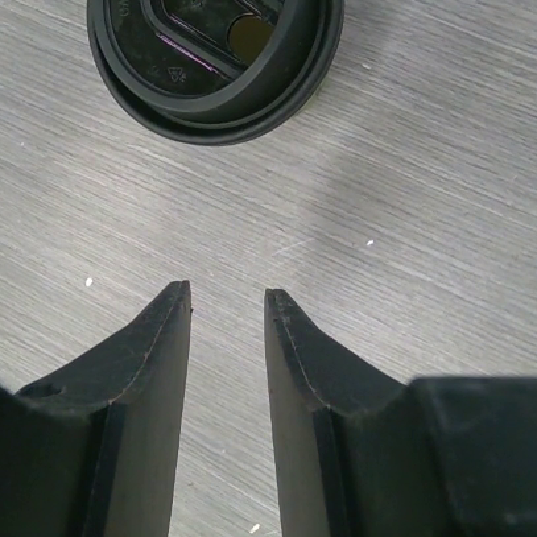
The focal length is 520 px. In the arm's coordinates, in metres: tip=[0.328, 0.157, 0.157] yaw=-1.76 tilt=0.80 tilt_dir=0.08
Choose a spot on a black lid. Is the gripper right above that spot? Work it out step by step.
Black lid: at (215, 16)
Going straight down, the gripper lands at: (299, 242)
Error right in the image ≈ -0.009 m
Error up in the image ≈ 0.086 m
Image right, in the arm's axes = (cos(yaw), sin(yaw)) = (cos(-1.76), sin(-1.76)) = (-0.188, -0.982)
Image up, in the arm's axes = (-sin(yaw), cos(yaw)) = (0.982, -0.188)
Move = error right × image right + error up × image up = -0.009 × (-0.188, -0.982) + 0.086 × (0.982, -0.188) = (0.086, -0.007) m
Target = tip + move = (0.328, 0.157) + (0.086, -0.007) = (0.414, 0.150) m
Length of the move = √(0.086² + (-0.007)²) = 0.086 m
Lined up (within 0.02 m)? 0.086 ≥ 0.02, so no
